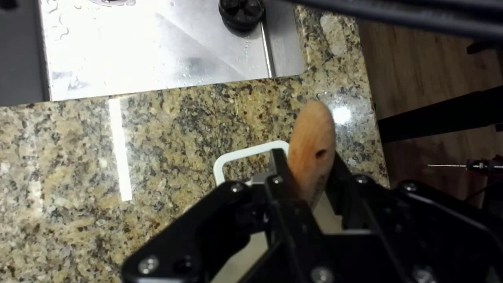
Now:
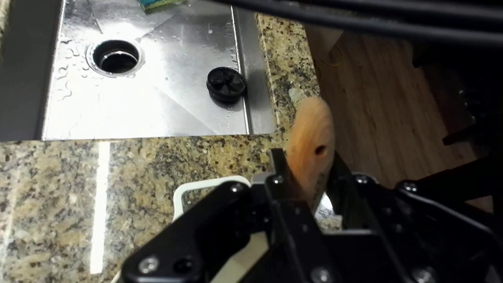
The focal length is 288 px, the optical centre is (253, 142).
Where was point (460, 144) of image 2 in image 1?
[485, 52]
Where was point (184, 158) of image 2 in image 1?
[210, 110]
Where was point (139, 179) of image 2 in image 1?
[167, 137]
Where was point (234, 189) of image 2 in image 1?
on the gripper
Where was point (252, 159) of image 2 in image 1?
[283, 106]
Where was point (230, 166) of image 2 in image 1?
[260, 116]
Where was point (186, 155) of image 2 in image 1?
[211, 107]
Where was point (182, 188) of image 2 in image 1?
[221, 159]
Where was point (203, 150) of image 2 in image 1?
[230, 99]
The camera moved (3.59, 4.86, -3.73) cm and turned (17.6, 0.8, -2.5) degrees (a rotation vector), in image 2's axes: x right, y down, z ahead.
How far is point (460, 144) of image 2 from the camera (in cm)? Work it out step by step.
Same point in image 1: (485, 52)
Lens distortion: small
Corrected for the turn = (485, 52) rotated by (-17.6, -0.8, 2.5) degrees = (471, 153)
Shift in x = 471 − 460 = 11 px
Pixels from centre = 471 − 253 = 218 px
Depth = (focal length × move right − pixels from centre × move ahead) / shift = (288 × 3.59 − 218 × (-3.73)) / 11 = (1033.92 − (-813.14)) / 11 = 1847.06 / 11 = 167.9 cm
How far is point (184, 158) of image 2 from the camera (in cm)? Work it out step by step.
Same point in image 1: (210, 110)
Lens distortion: small
Corrected for the turn = (210, 110) rotated by (-17.6, -0.8, 2.5) degrees = (205, 197)
Shift in y = 197 − 158 = 39 px
Pixels from centre = 197 − 142 = 55 px
Depth = (focal length × move down − pixels from centre × move ahead) / shift = (288 × 4.86 − 55 × (-3.73)) / 39 = (1399.68 − (-205.15)) / 39 = 1604.83 / 39 = 41.1 cm
